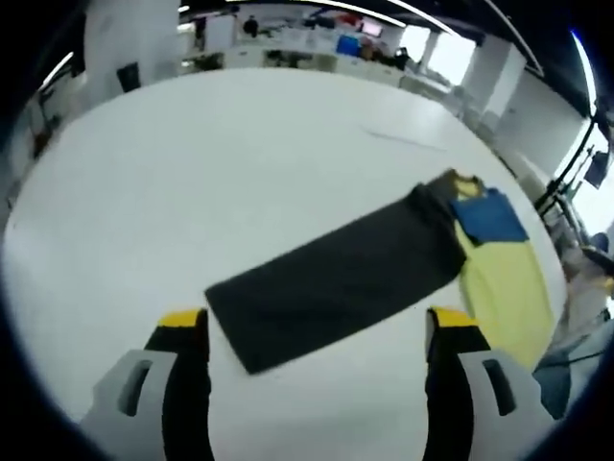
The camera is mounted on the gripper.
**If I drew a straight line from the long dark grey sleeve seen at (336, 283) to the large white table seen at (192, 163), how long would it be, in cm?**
26.0 centimetres

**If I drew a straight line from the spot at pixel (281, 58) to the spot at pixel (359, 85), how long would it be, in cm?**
383.2 centimetres

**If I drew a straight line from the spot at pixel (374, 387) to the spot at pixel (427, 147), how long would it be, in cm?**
49.7 centimetres

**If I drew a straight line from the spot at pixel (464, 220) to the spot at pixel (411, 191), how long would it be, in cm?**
11.4 centimetres

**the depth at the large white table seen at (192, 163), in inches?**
10.1 inches

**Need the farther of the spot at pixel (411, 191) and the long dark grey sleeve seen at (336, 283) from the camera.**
the spot at pixel (411, 191)

